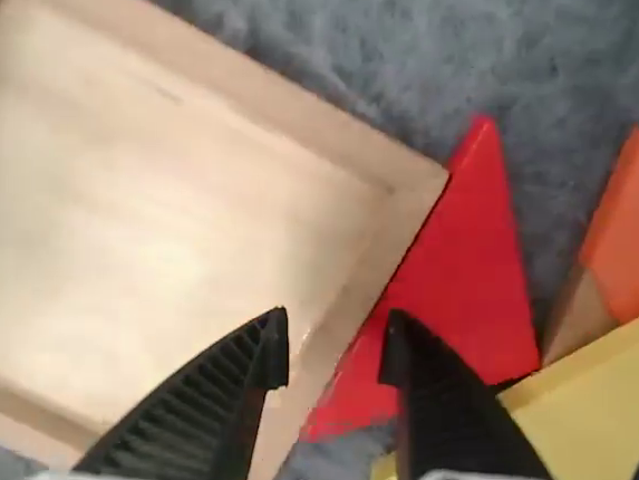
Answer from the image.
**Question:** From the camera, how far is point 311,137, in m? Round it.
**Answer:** 0.12 meters.

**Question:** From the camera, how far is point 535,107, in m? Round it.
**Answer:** 0.13 meters.

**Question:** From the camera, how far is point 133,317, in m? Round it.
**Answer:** 0.14 meters.

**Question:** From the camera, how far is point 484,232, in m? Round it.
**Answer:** 0.13 meters.

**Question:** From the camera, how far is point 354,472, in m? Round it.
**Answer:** 0.15 meters.

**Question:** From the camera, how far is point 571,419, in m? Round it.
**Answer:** 0.13 meters.

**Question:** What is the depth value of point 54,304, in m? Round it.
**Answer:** 0.14 meters.

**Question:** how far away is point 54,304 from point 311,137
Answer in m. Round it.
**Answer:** 0.09 meters.

